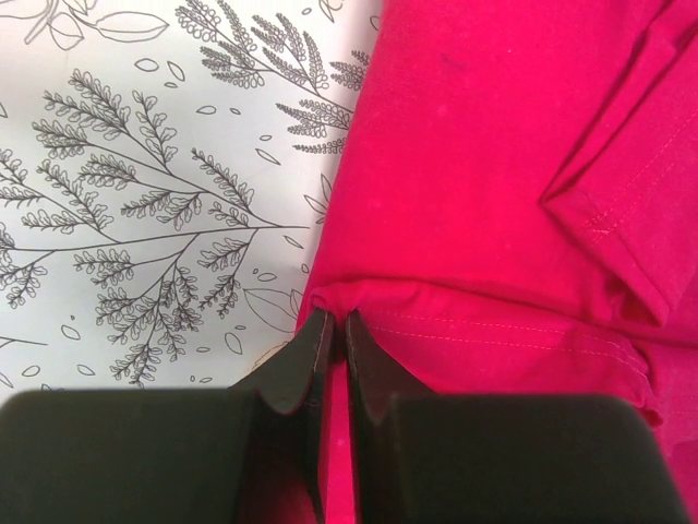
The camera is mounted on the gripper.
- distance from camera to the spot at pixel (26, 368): 5.9 in.
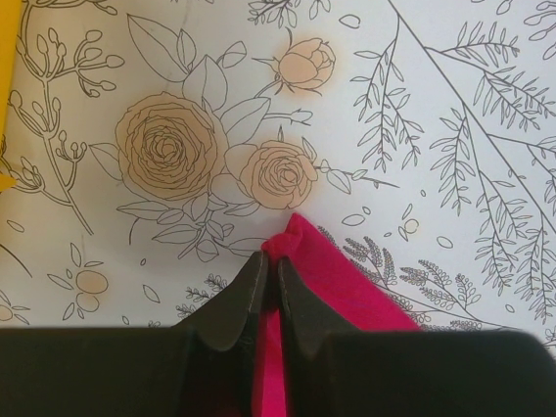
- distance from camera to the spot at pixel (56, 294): 6.1 in.
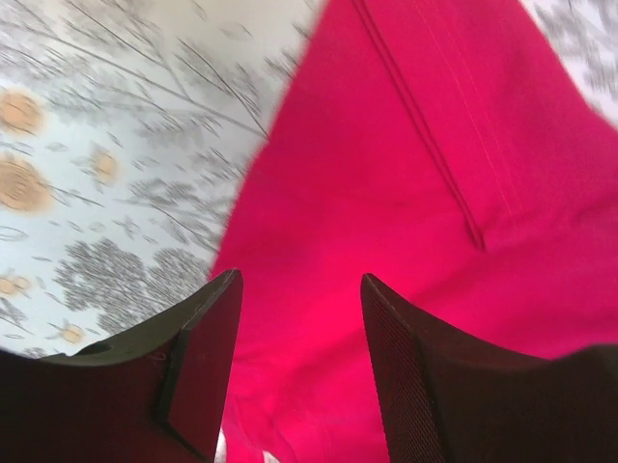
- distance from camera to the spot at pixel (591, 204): 7.6 in.
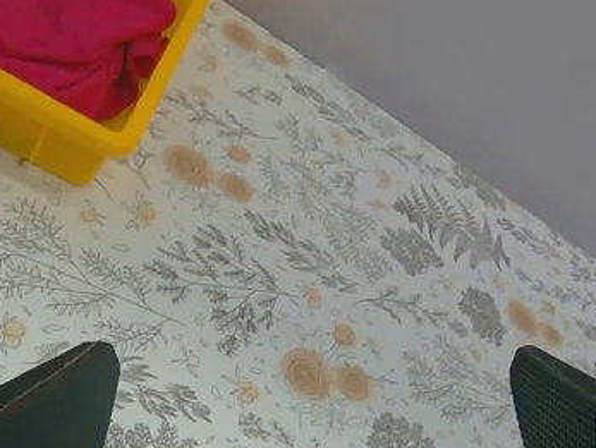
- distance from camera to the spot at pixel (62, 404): 4.7 in.
